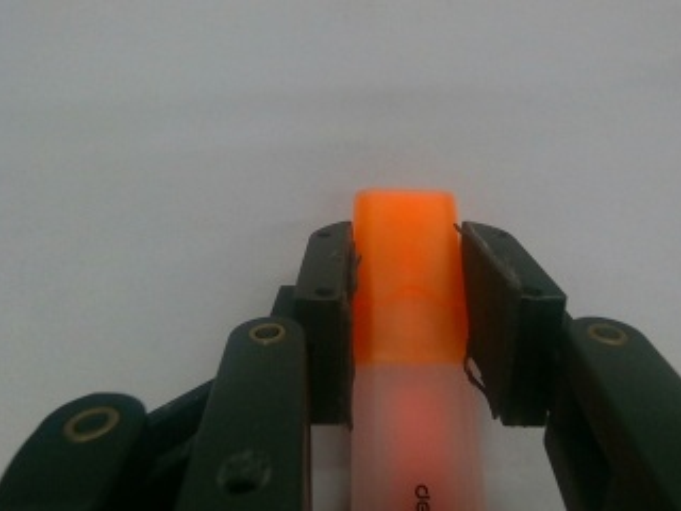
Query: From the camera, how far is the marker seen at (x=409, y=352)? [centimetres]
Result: 8.0
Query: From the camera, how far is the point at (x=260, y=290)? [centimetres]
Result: 11.3
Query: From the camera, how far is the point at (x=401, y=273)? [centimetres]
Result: 8.6
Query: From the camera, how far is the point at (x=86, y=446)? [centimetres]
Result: 5.4
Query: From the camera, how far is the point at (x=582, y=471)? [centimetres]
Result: 6.6
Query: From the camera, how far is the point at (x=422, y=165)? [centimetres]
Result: 12.8
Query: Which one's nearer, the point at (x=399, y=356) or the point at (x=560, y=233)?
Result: point at (x=399, y=356)
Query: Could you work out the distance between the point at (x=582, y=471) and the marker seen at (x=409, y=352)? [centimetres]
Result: 3.1
